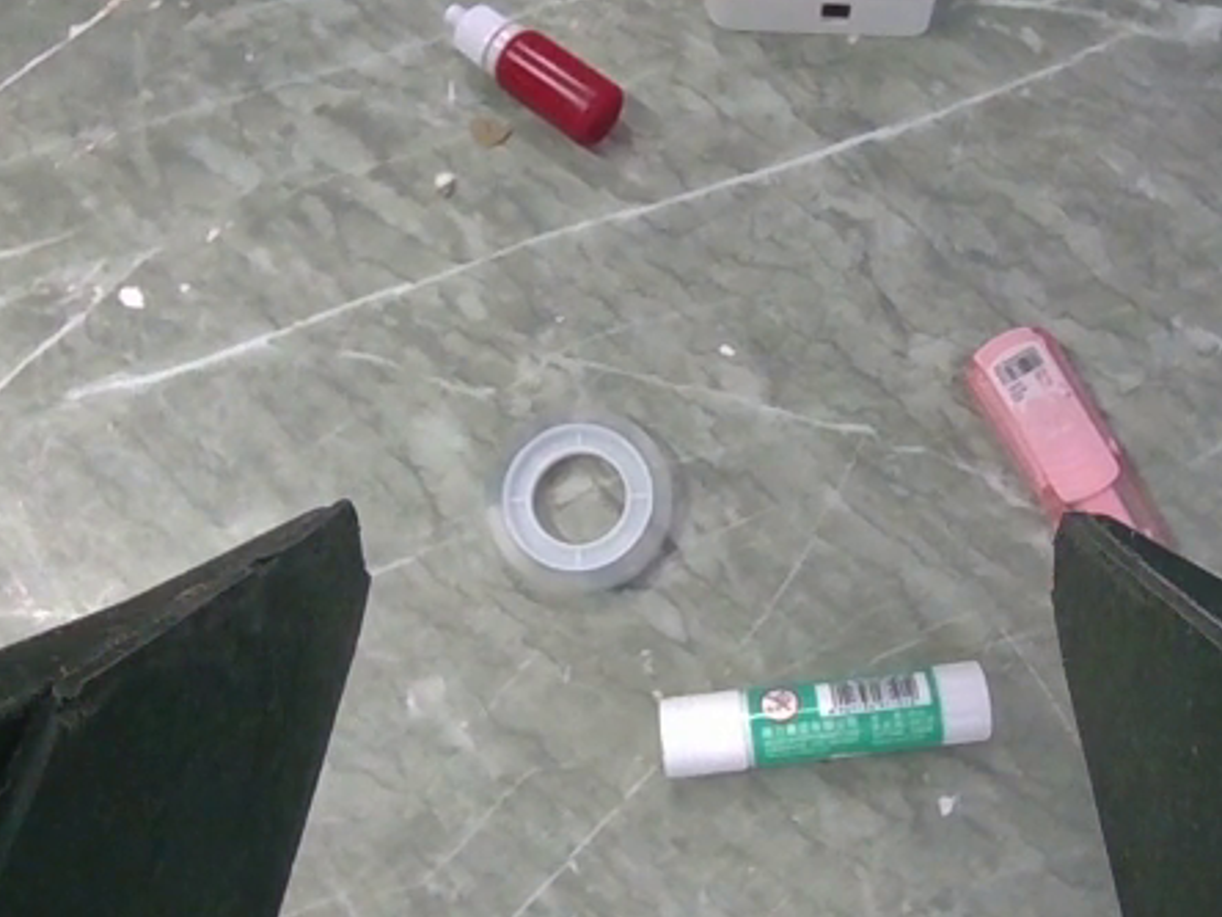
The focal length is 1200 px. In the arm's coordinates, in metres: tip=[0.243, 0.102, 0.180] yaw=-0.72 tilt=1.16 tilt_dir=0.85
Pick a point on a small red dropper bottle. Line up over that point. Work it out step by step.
Small red dropper bottle: pixel (549, 81)
Spot straight below the gripper: (732, 653)
Error right in the picture: about -0.053 m
Error up in the picture: about 0.157 m
Picture right, in the arm's axes = (cos(yaw), sin(yaw)) = (cos(-0.72), sin(-0.72)) = (0.752, -0.659)
Picture up, in the arm's axes = (-sin(yaw), cos(yaw)) = (0.659, 0.752)
Move = error right * picture right + error up * picture up = -0.053 * (0.752, -0.659) + 0.157 * (0.659, 0.752) = (0.064, 0.153) m
Goal = tip + move = (0.243, 0.102) + (0.064, 0.153) = (0.307, 0.255) m
Length of the move = sqrt(0.064^2 + 0.153^2) = 0.166 m
Lined up before moving (within 0.02 m)? 0.166 >= 0.02, so no
